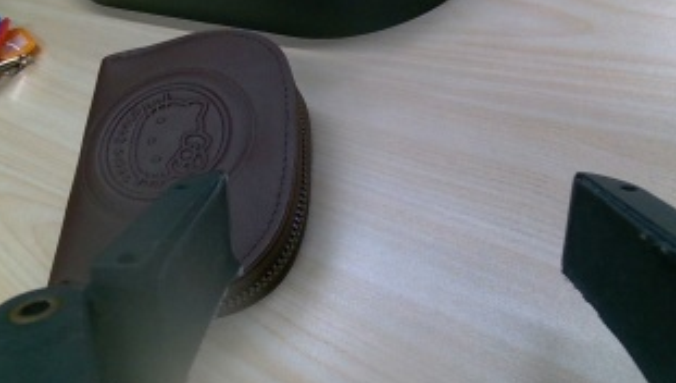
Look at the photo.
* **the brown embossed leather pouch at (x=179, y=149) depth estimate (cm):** 17
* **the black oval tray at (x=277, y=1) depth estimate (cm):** 21
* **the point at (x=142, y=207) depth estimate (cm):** 16
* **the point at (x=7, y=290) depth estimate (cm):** 20
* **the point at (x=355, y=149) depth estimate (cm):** 19
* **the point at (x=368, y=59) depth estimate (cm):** 21
